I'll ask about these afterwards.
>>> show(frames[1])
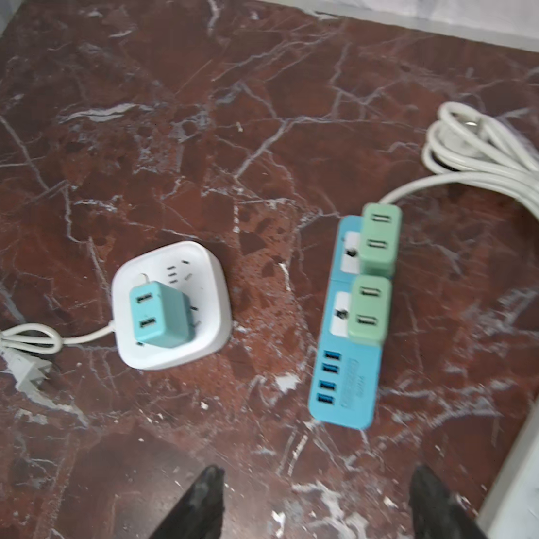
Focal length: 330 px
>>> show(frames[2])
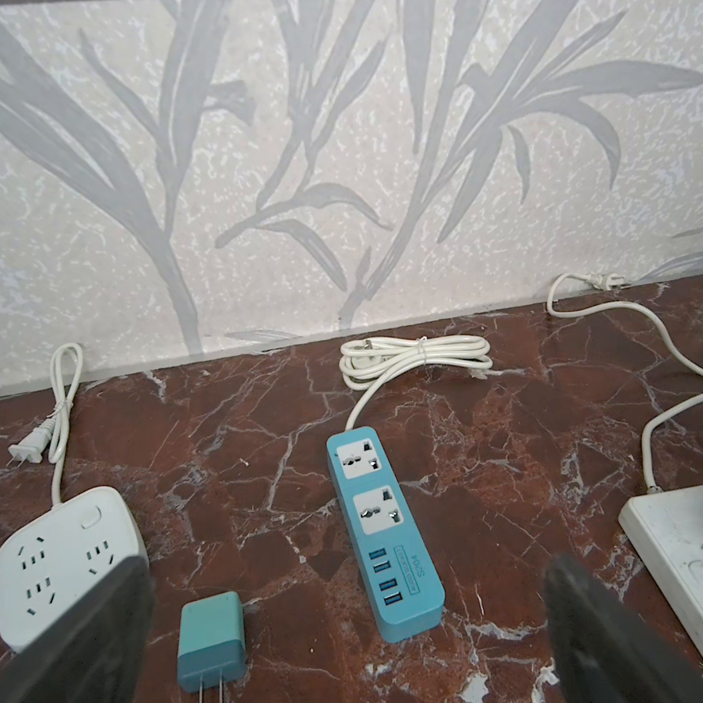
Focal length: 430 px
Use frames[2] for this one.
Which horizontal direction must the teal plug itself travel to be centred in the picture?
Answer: Right.
